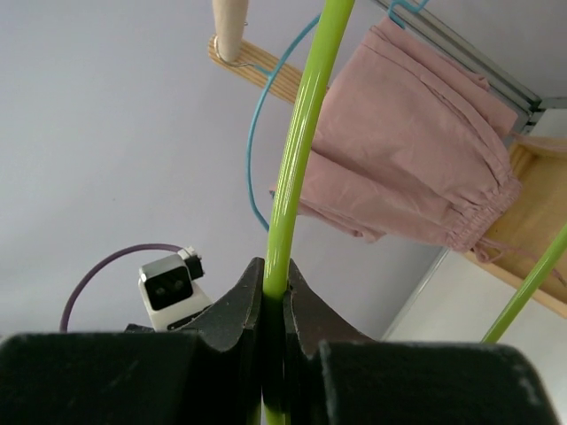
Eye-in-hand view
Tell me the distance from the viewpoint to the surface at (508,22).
approx. 53.4 cm
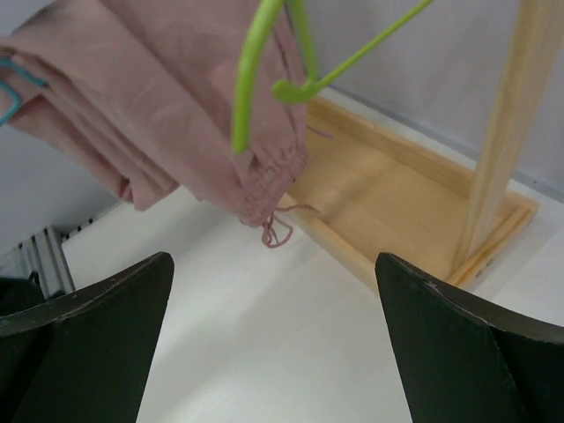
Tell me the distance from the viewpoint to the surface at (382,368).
approx. 44.4 cm
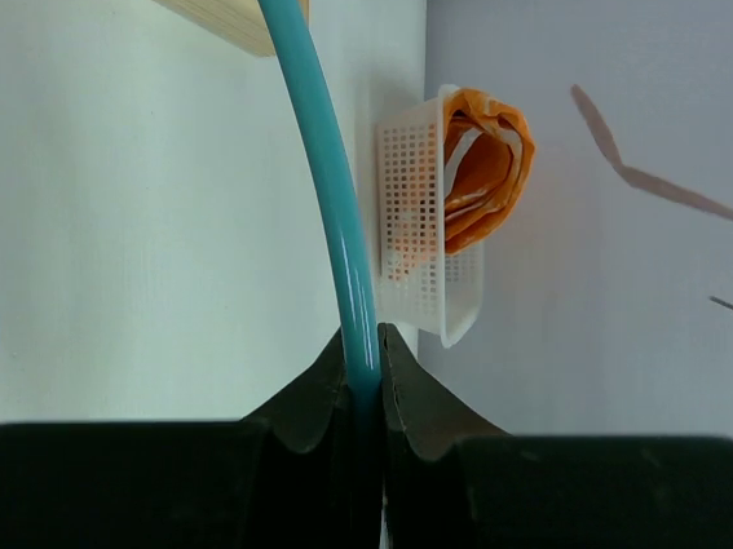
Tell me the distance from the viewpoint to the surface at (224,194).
approx. 41.0 cm
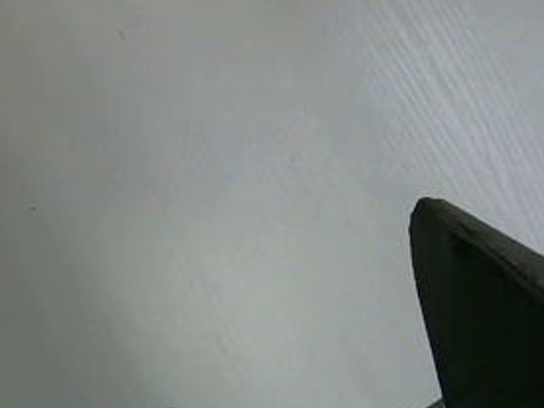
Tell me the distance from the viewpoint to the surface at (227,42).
approx. 43.0 cm
